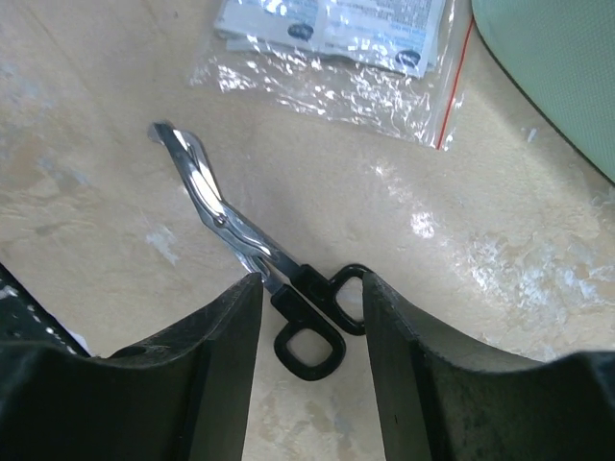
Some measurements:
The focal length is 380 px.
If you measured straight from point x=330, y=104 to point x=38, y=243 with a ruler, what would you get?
Approx. 6.4 inches.
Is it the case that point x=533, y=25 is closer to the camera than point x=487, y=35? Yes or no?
Yes.
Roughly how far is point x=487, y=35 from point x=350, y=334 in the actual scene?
Approx. 6.0 inches.
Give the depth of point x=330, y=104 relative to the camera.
Approx. 7.0 inches.
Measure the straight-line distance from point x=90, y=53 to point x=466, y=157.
Approx. 7.4 inches.
